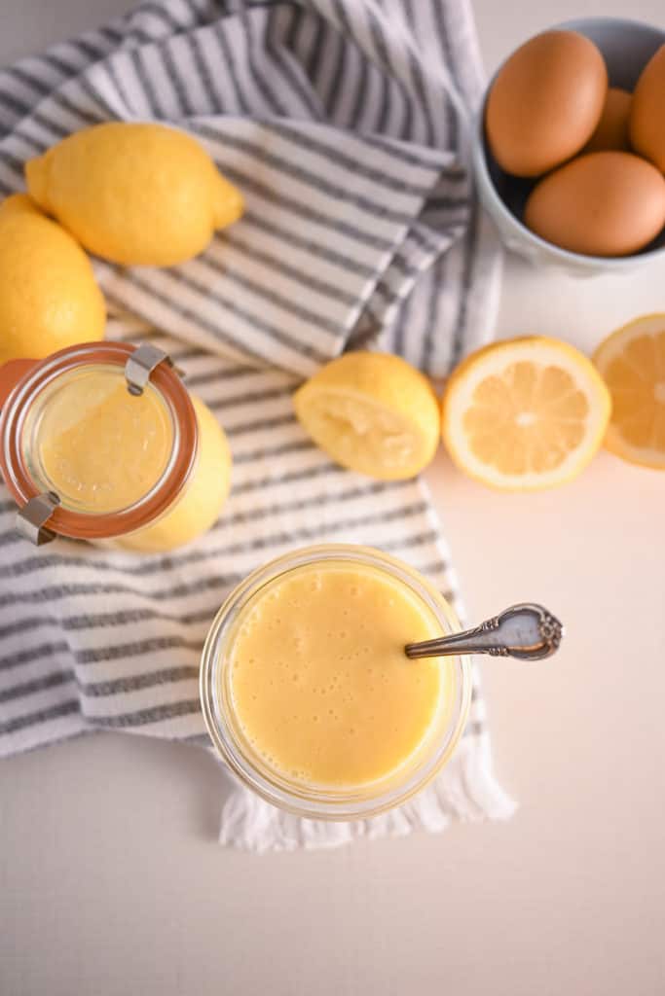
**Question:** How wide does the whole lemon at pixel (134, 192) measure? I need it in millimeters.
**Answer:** About 52mm.

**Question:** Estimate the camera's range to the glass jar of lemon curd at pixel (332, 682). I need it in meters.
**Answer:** The depth is 0.465m.

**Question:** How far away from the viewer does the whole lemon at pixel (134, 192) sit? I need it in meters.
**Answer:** The whole lemon at pixel (134, 192) sits about 0.489m away.

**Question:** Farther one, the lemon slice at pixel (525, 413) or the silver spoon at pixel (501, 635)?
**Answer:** The lemon slice is further away.

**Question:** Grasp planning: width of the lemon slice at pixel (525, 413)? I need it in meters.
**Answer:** About 0.065m, judging by the image.

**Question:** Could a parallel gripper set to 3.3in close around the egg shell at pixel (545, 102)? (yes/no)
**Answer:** Yes

